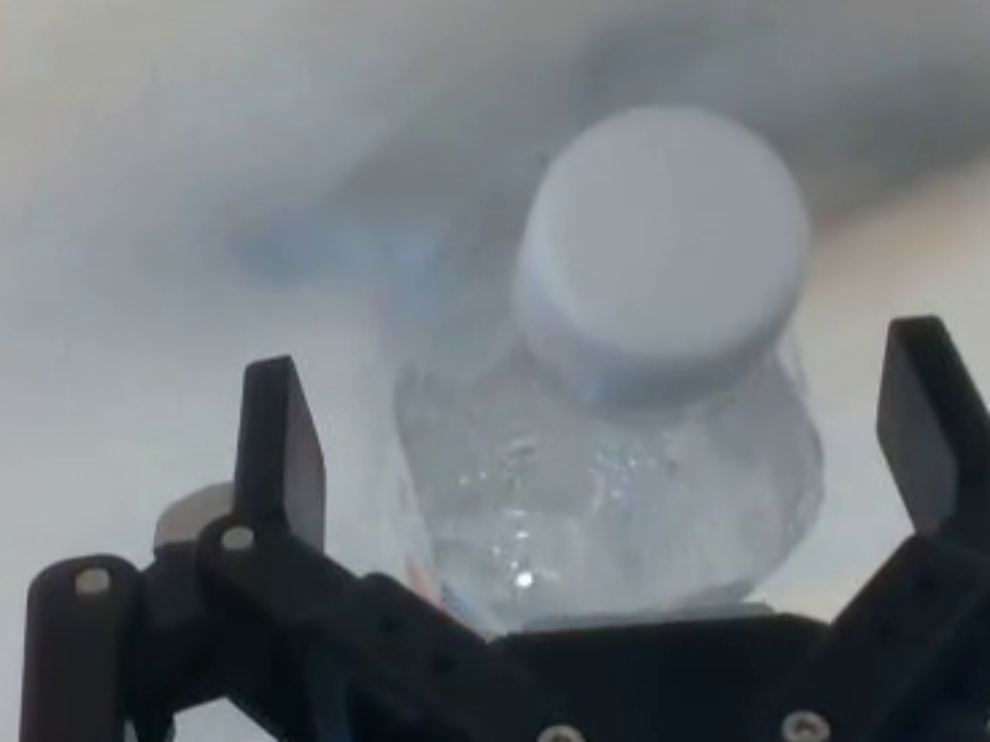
### How wide is the white cap, for grasping purposes (centimeters)?
3.1 cm

### How far is it from the bottle at (610, 451) over to the white cap at (659, 273) (centimeters)?
3.6 cm

### Pick the farther one: the white cap or the bottle.
The bottle

